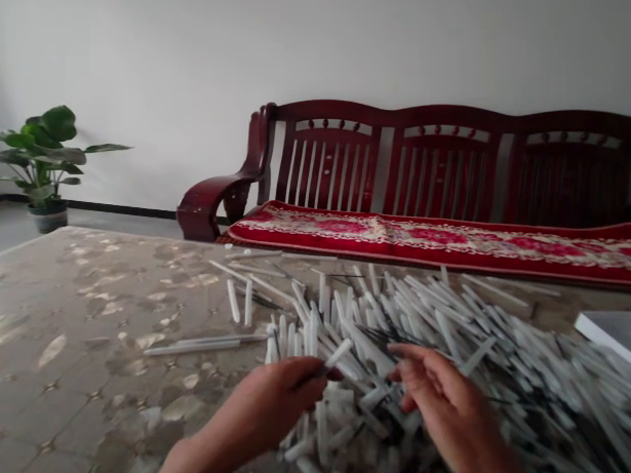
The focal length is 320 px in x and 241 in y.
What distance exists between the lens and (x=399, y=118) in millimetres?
1312

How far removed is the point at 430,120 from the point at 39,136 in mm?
1983

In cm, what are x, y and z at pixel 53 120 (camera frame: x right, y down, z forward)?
(-133.0, -76.9, 148.8)

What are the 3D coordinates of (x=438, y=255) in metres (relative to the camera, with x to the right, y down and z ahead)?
(0.371, 0.065, 1.018)

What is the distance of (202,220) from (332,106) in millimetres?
859

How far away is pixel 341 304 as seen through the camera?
22.95 inches

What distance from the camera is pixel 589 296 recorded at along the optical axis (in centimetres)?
68.7

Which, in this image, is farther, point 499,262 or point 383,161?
point 383,161

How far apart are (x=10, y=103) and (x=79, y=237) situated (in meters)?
1.66

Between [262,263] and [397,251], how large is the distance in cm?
48.4

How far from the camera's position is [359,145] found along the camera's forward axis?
139.8cm

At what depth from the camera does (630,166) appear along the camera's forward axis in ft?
4.24

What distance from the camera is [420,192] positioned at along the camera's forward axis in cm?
141.7

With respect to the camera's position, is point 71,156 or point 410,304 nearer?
point 410,304

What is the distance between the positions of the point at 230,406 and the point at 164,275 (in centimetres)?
39.8

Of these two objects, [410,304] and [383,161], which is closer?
[410,304]

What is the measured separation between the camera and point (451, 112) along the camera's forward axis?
4.203ft

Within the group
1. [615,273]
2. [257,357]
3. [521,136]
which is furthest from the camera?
[521,136]

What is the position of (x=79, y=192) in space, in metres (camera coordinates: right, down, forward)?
(-1.219, -0.305, 1.635)

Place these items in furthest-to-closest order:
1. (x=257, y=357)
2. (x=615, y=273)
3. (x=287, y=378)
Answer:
(x=615, y=273)
(x=257, y=357)
(x=287, y=378)

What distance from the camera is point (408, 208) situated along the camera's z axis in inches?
57.20

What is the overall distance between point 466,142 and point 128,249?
1357 millimetres

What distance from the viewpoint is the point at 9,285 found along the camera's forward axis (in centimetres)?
60.3
